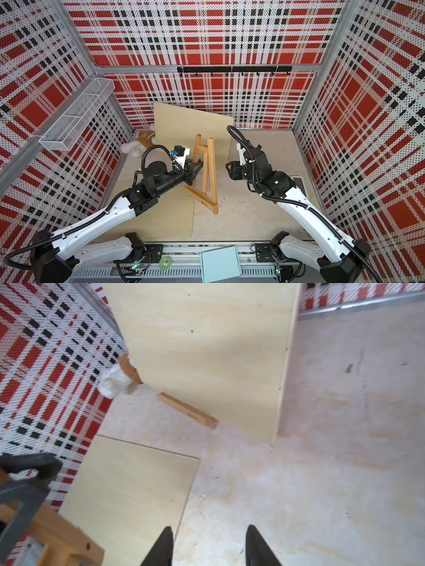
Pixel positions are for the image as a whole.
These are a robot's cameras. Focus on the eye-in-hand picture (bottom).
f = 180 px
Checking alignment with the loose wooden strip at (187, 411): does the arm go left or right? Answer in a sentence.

Relative to the end effector, the loose wooden strip at (187, 411) falls on the left.

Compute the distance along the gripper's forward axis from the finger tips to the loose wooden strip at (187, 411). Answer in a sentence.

Only counting the approach direction, the loose wooden strip at (187, 411) is forward of the fingertip plane by 34.5 centimetres.

